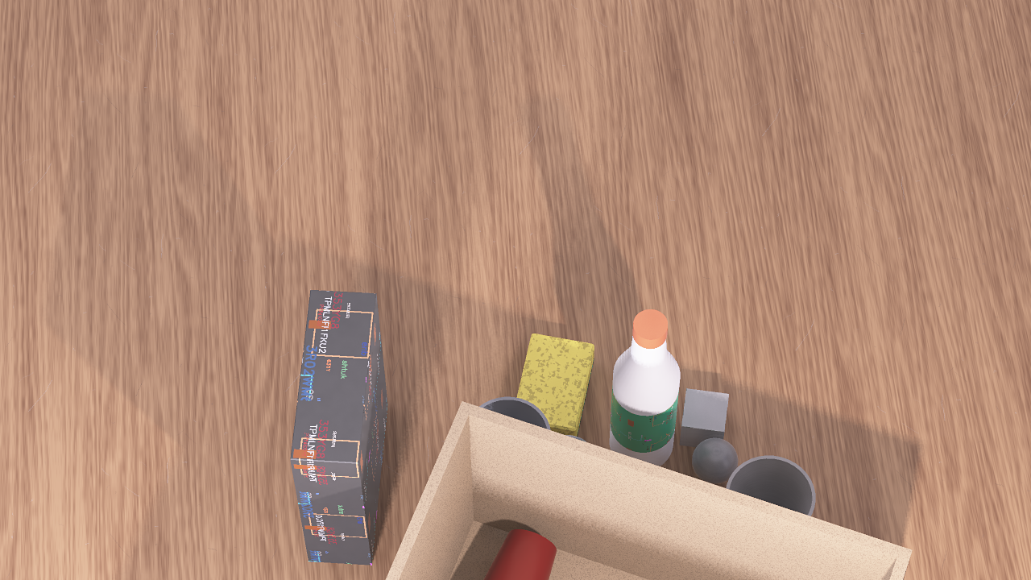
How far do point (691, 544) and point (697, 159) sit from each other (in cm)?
47.9

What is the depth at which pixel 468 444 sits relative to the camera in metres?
2.352

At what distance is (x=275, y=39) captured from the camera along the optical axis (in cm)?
276.8

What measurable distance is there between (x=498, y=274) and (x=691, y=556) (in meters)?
0.386

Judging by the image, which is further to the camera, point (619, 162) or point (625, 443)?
point (619, 162)

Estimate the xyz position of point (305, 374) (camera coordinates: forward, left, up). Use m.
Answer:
(2.336, 0.181, -0.073)

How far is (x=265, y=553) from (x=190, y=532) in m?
0.073

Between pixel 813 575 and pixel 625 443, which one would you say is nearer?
pixel 813 575

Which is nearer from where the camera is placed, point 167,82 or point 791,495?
point 791,495

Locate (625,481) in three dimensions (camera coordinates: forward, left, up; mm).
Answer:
(2311, -94, -163)

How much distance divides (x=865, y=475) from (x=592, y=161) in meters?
0.426

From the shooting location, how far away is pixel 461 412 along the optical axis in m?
2.312

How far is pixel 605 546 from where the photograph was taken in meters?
2.442

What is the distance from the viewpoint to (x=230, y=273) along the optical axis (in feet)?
8.641

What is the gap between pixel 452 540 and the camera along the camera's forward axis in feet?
7.953

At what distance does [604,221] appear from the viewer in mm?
2660

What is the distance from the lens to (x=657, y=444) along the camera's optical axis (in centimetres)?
248.3
